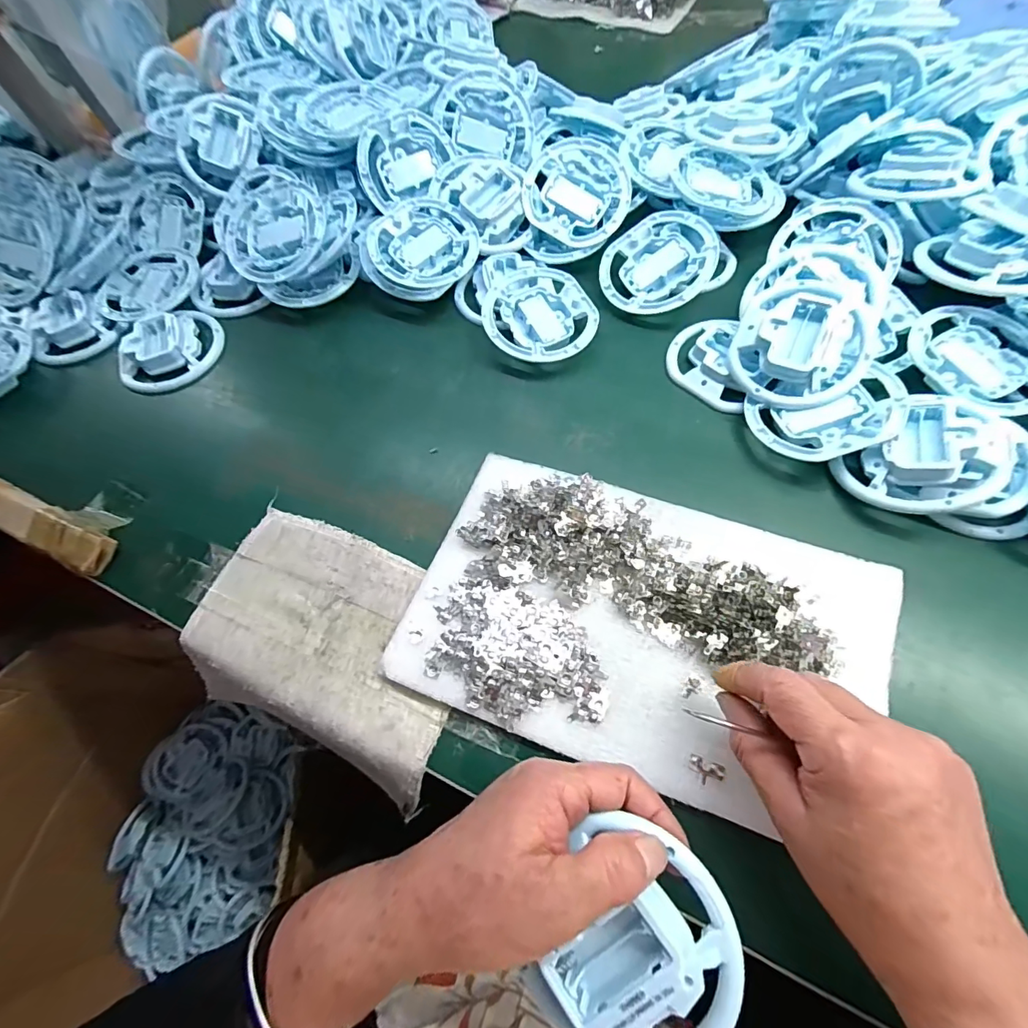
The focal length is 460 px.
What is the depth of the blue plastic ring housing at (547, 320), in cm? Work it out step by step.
Edge pixels: (480, 315), (599, 315)
Actual size ≈ 11.1 cm
Apparent size = 599 - 480 = 119 px
Depth = focal length * actual size / apparent size = 460 * 11.1 / 119 = 42.9 cm
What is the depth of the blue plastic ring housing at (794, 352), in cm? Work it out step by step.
Edge pixels: (729, 345), (876, 345)
Actual size ≈ 11.8 cm
Apparent size = 876 - 729 = 147 px
Depth = focal length * actual size / apparent size = 460 * 11.8 / 147 = 36.9 cm
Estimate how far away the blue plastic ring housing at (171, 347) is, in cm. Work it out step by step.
Edge pixels: (117, 350), (224, 350)
Actual size ≈ 10.4 cm
Apparent size = 224 - 117 = 107 px
Depth = focal length * actual size / apparent size = 460 * 10.4 / 107 = 44.7 cm
